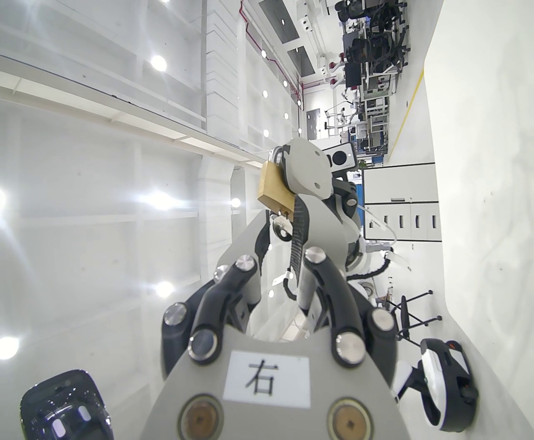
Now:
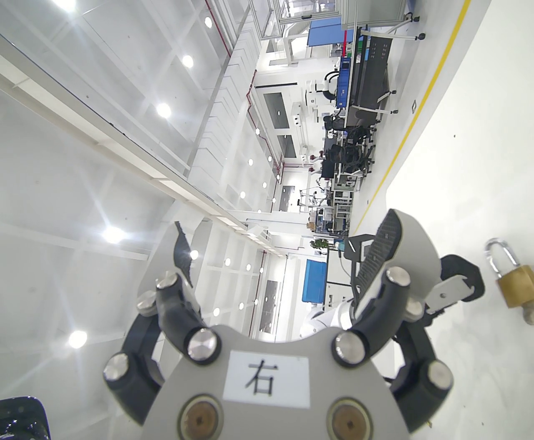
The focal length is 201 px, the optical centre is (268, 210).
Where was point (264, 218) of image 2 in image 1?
hidden
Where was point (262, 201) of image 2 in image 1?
[287, 134]
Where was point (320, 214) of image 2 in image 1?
[352, 133]
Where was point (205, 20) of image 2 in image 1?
out of view
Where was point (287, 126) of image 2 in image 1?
[296, 36]
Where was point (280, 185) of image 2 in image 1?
[304, 112]
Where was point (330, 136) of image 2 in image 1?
[350, 31]
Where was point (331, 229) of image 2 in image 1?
[367, 147]
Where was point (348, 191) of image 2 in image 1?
[382, 96]
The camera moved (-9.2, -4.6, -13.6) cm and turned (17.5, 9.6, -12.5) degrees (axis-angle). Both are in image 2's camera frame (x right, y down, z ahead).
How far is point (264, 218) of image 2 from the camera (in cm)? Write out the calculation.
In image 1: hidden, so can't triangulate
Depth ≈ 677.3 cm
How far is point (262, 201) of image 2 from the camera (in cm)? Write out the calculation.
In image 1: (287, 134)
Lens distortion: small
Corrected for the turn = (287, 134) rotated by (-17.5, -9.6, 12.5) degrees = (262, 201)
Disparity in x = 262 - 262 = 0 px, too small to triangulate
Depth ≈ 758.5 cm
